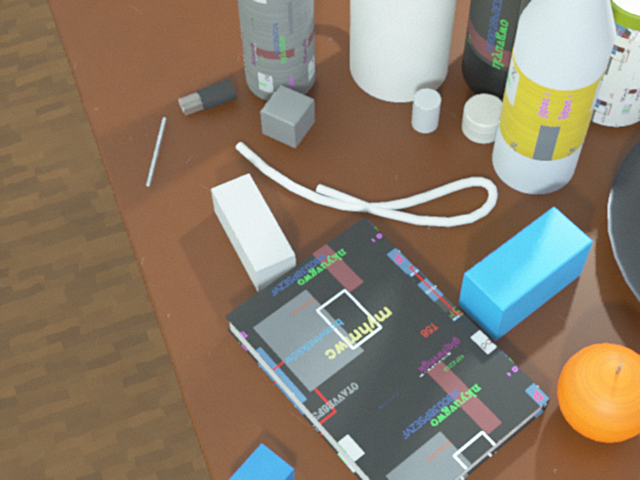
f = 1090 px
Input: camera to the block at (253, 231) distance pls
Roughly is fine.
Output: 29 inches
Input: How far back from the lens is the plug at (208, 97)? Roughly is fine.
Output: 32 inches
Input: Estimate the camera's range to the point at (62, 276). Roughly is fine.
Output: 63 inches
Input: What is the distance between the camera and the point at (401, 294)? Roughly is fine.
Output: 28 inches
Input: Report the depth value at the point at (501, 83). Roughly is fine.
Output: 32 inches
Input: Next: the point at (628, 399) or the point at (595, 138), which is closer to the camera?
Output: The point at (628, 399)
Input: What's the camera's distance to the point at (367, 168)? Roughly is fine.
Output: 31 inches
